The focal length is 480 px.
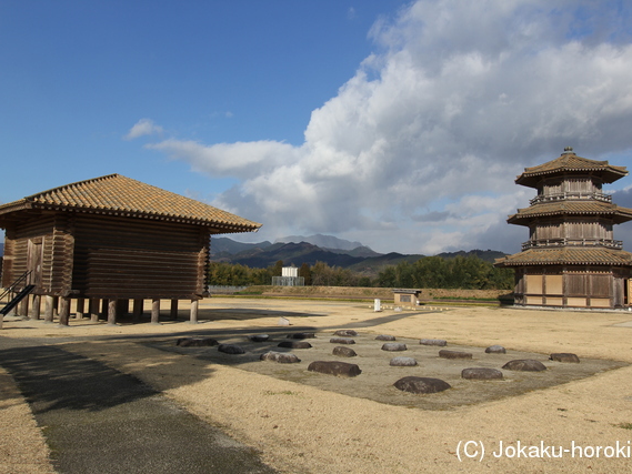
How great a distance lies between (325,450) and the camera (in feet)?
17.1

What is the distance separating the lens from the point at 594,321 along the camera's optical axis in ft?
94.3

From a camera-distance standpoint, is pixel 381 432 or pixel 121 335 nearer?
pixel 381 432

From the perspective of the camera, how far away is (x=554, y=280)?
40184 millimetres

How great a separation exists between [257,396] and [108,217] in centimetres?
1464

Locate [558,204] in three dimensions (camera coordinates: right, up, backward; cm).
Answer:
(2078, 276, -4148)

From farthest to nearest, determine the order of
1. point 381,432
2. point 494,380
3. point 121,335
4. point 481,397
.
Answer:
point 121,335 > point 494,380 > point 481,397 > point 381,432

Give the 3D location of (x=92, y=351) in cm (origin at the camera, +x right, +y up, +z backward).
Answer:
(-549, -281, -1169)

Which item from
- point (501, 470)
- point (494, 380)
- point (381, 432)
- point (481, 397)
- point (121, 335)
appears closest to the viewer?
point (501, 470)

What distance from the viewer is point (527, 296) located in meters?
41.7

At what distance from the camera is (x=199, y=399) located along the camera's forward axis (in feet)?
23.7

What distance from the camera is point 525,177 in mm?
44617

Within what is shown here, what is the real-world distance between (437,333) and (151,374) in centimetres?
1426

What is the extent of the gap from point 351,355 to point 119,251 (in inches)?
477

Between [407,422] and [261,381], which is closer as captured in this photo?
[407,422]

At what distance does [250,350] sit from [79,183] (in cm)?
1311

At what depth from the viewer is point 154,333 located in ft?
56.4

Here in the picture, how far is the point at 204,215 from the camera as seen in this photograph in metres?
21.4

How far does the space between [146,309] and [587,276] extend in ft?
114

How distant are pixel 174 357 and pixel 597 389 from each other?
8.68 meters

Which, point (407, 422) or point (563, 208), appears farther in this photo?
point (563, 208)

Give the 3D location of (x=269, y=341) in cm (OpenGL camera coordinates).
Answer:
(-154, -343, -1570)

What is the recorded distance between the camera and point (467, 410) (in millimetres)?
6920
